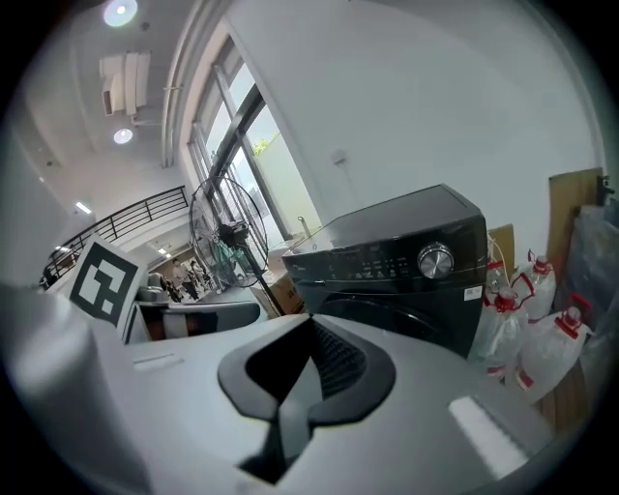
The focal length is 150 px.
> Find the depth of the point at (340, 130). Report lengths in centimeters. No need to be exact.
83cm
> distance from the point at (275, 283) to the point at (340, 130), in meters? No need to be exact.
1.34m
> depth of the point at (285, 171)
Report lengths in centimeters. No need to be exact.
156cm
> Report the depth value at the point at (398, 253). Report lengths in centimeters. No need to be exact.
25cm
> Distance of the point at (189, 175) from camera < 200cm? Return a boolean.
false
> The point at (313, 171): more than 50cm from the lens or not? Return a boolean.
true
